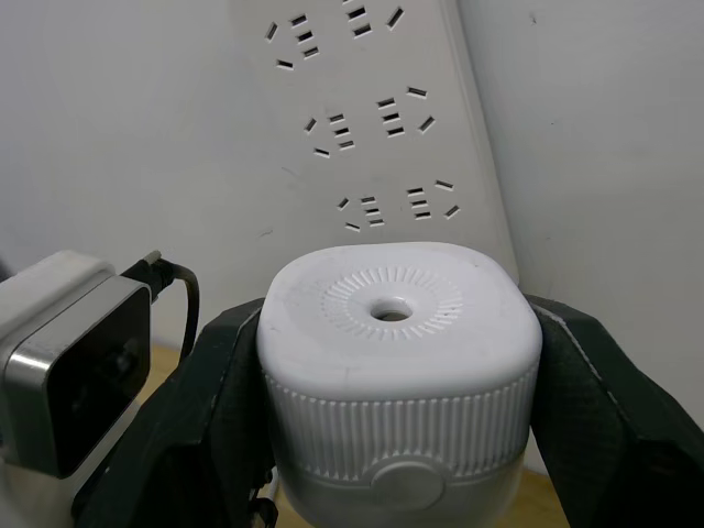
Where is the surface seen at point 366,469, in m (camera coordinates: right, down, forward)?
(0.002, 0.033, 0.071)

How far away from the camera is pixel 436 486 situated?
71 millimetres

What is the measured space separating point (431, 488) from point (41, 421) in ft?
0.280

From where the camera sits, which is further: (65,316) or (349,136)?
(349,136)

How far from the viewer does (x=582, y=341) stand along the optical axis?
7.1 cm

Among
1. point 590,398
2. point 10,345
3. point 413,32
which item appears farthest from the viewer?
point 413,32

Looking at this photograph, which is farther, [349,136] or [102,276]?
[349,136]

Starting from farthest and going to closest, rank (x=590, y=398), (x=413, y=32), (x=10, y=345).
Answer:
(x=413, y=32), (x=10, y=345), (x=590, y=398)

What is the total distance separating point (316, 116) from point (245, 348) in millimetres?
122

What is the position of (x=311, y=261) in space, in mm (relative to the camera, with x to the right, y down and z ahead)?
(-10, -2, 109)

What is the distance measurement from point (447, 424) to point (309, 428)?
0.023 metres

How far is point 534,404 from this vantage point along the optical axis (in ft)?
0.263

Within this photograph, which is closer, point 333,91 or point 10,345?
point 10,345

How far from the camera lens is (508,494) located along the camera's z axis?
8.0cm

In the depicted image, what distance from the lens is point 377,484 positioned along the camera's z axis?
0.072 meters

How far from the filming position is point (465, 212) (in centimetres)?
17.6

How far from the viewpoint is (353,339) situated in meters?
0.074

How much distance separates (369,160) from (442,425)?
0.423ft

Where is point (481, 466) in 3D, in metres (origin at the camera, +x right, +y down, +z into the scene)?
(0.022, 0.033, 0.071)

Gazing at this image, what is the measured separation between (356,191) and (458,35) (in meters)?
0.072

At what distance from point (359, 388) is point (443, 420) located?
0.014 m

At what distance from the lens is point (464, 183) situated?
0.555 feet

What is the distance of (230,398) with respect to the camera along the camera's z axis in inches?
2.58
